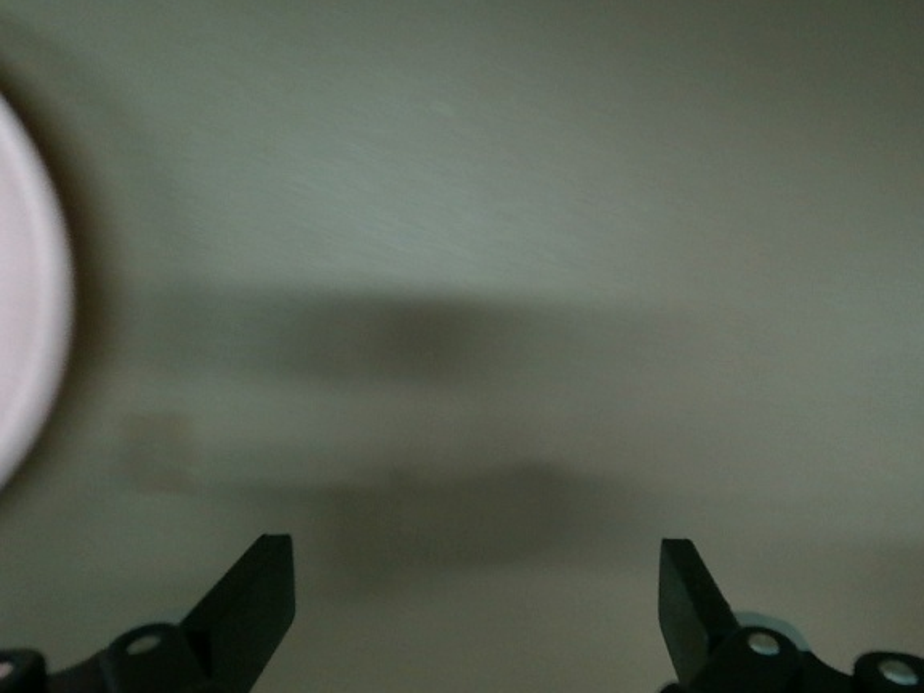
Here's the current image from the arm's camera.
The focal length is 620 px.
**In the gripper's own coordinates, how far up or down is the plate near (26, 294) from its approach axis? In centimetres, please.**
7 centimetres up.

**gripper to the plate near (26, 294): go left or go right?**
Left.

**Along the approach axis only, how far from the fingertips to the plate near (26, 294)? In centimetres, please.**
Around 3 centimetres.

